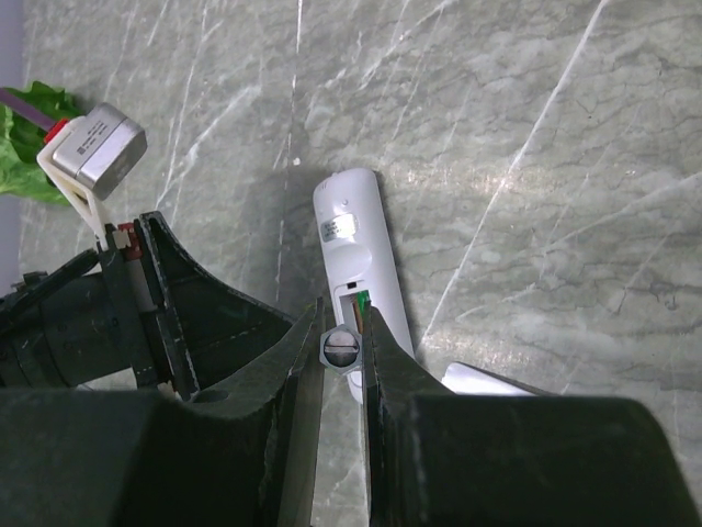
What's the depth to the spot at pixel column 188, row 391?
8.6 inches.
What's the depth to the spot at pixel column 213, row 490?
1.8 inches.
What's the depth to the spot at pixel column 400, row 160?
10.1 inches.
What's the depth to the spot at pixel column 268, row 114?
12.5 inches.
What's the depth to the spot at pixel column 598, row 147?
7.8 inches.
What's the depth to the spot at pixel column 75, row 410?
1.3 inches.
